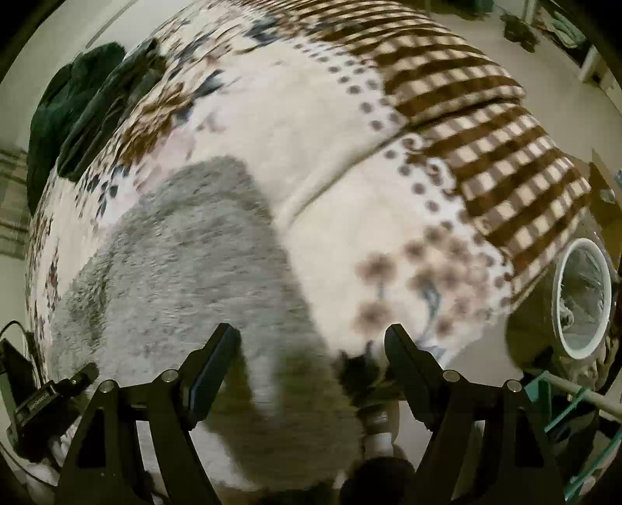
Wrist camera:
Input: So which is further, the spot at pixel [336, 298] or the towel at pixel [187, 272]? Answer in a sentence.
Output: Of the pair the spot at pixel [336, 298] and the towel at pixel [187, 272], the one farther out is the spot at pixel [336, 298].
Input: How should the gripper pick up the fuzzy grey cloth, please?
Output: Pinch a raised fold or edge and lift gently
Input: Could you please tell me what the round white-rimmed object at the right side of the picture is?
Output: A lined waste bin
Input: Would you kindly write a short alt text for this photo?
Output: Robot gripper above a bed with patterned bedding
